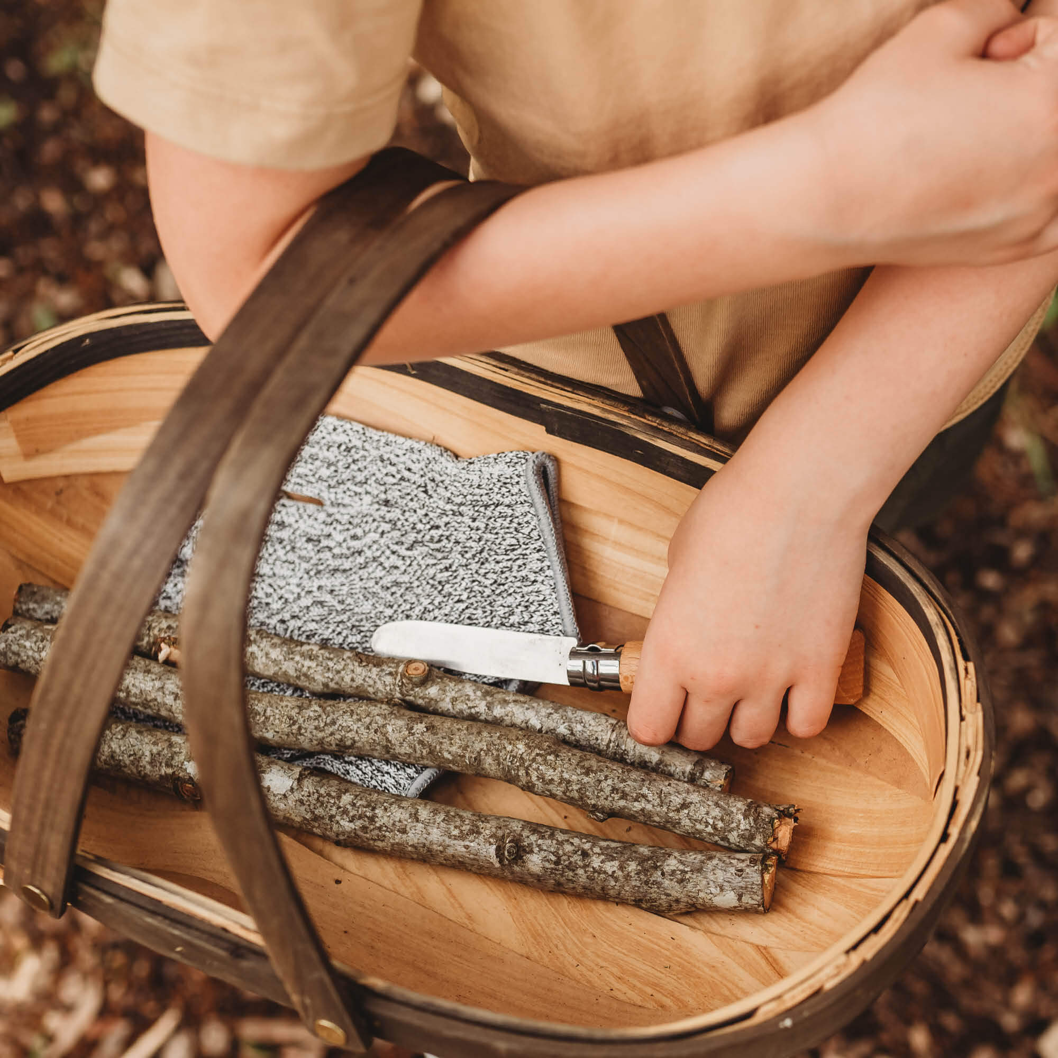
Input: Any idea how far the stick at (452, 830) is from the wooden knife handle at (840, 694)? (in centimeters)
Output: Roughly 14.2 centimeters in a straight line.
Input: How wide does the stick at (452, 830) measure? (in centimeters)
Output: Approximately 1.9 centimeters.
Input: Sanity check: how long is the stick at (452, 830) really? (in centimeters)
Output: Around 27.0 centimeters, longest side.
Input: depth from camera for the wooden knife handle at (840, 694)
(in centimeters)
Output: It's roughly 45.5 centimeters from the lens.
